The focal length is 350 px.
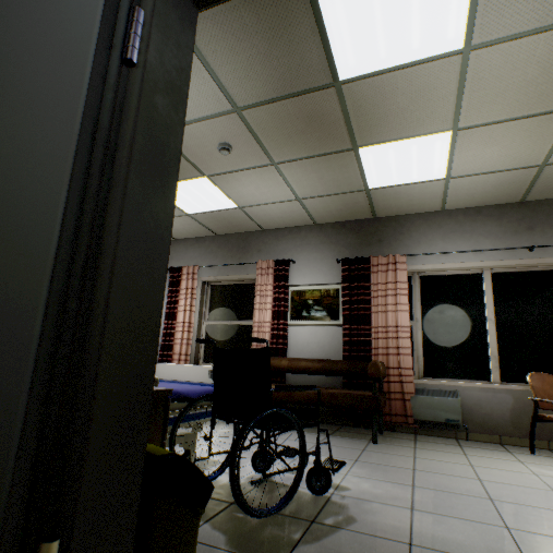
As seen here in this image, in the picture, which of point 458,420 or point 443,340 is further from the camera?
point 443,340

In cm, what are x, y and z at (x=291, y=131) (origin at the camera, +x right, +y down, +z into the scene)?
(16, -155, 381)

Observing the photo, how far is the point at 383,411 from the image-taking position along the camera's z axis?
4915mm

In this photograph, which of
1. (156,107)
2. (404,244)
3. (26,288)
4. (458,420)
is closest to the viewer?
(26,288)

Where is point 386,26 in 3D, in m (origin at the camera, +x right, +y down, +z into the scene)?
(0.80, -1.82, 2.64)

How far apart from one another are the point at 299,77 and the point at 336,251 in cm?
323

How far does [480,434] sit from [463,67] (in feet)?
14.0

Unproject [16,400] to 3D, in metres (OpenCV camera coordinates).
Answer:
(-0.54, 0.26, 0.70)

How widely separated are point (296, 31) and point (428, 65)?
3.72ft

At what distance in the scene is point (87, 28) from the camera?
0.94 meters

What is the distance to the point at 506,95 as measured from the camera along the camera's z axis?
10.6 ft

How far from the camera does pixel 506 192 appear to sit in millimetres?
4876

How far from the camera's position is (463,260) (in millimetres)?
5212

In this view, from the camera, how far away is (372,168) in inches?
175

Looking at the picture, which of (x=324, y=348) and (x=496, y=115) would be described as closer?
(x=496, y=115)

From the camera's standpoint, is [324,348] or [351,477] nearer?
[351,477]

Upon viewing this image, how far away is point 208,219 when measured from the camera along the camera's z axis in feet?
20.4

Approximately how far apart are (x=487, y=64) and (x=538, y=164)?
6.28 ft

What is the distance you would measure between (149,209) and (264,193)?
14.2ft

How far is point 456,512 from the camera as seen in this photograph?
85.1 inches

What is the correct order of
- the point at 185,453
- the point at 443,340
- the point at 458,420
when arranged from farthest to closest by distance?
1. the point at 443,340
2. the point at 458,420
3. the point at 185,453

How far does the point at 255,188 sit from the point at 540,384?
435 cm

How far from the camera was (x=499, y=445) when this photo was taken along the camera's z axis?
173 inches
